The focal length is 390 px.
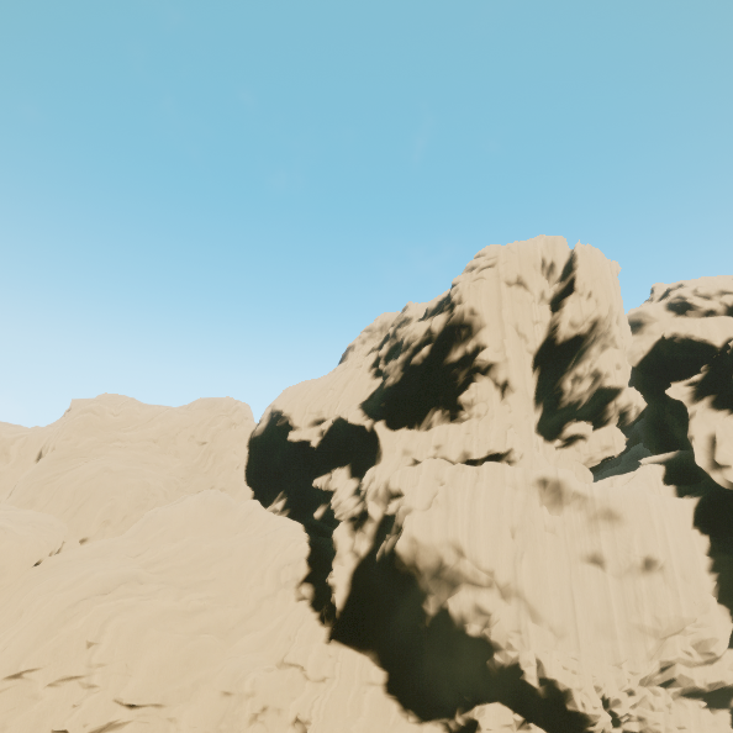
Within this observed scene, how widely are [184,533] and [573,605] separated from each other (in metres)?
27.7

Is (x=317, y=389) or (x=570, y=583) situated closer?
(x=570, y=583)

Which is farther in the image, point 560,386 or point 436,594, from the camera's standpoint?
point 560,386

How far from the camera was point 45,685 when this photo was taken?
19557 mm

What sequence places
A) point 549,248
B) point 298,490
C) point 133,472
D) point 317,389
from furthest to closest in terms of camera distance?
1. point 317,389
2. point 298,490
3. point 133,472
4. point 549,248

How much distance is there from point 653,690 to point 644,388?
30.9 metres

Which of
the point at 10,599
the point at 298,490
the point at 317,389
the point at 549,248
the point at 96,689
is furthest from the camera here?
the point at 317,389

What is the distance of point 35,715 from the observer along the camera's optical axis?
1899 centimetres

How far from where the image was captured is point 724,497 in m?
25.2

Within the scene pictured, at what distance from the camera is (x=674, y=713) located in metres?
19.7

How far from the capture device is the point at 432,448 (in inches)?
1171

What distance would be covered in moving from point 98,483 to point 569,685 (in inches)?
1440

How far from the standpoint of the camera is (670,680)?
20230 mm

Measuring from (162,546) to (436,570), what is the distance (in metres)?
19.9

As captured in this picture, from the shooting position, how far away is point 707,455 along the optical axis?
2727 centimetres

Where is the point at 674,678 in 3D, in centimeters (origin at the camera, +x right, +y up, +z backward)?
(1551, -1573, -2014)

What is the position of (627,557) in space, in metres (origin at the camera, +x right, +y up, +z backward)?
(14.84, -10.88, -22.65)

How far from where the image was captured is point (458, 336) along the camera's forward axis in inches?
1256

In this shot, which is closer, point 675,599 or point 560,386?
point 675,599

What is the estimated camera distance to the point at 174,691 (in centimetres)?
2153

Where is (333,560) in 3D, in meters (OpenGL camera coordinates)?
(-2.34, -13.91, -28.29)

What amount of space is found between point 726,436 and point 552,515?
46.5 feet

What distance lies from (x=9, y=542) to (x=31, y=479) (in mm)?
11457
